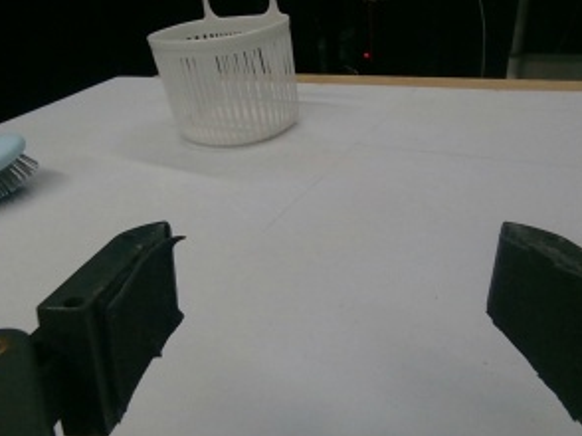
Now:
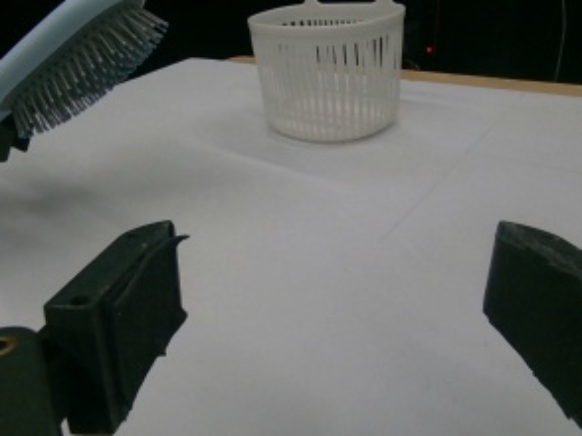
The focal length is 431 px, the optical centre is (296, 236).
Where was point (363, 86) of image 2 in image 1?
[259, 91]
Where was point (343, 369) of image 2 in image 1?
[219, 338]
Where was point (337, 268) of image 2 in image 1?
[227, 255]
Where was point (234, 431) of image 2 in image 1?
hidden
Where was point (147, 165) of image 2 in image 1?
[64, 180]
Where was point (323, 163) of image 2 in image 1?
[229, 165]
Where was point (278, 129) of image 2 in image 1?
[190, 137]
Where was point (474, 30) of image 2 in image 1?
[404, 34]
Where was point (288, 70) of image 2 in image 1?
[188, 81]
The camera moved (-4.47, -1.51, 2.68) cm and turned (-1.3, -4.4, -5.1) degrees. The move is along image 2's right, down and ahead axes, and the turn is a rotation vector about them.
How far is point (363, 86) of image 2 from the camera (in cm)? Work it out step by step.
In image 1: (259, 91)
Lens distortion: small
Corrected for the turn = (259, 91) rotated by (1.3, 4.4, 5.1) degrees = (306, 79)
Shift in x = 306 - 363 = -57 px
Pixels from centre = 306 - 296 = 10 px
Depth = (focal length * move right - pixels from centre * move ahead) / shift = (431 * (-4.47) - 10 * 2.68) / (-57) = (-1926.57 - 26.8) / (-57) = -1953.37 / (-57) = 34.3 cm
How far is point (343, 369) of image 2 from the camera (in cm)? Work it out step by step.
In image 1: (219, 338)
Lens distortion: small
Corrected for the turn = (219, 338) rotated by (1.3, 4.4, 5.1) degrees = (245, 321)
Shift in x = 245 - 343 = -98 px
Pixels from centre = 245 - 296 = -51 px
Depth = (focal length * move right - pixels from centre * move ahead) / shift = (431 * (-4.47) - (-51) * 2.68) / (-98) = (-1926.57 - (-136.68)) / (-98) = -1789.89 / (-98) = 18.3 cm
